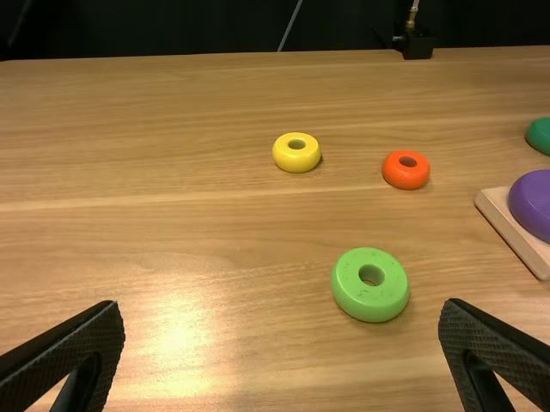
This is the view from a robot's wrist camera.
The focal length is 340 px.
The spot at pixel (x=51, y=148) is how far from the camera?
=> Approx. 0.364 meters.
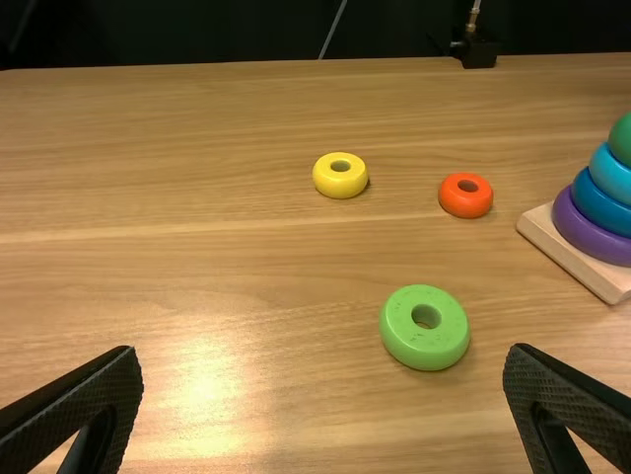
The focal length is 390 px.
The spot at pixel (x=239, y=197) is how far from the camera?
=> Approx. 0.335 meters.
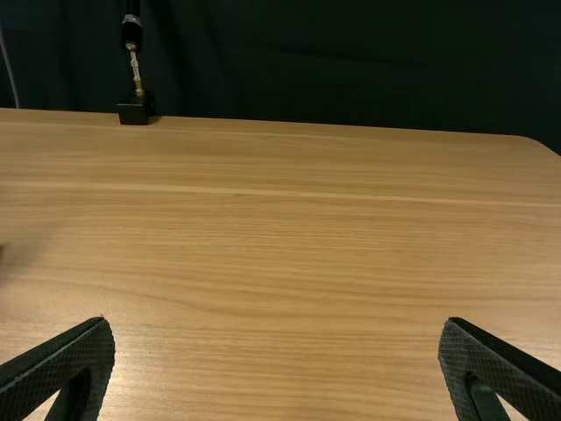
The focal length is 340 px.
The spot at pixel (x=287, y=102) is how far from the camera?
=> Approx. 0.691 meters.
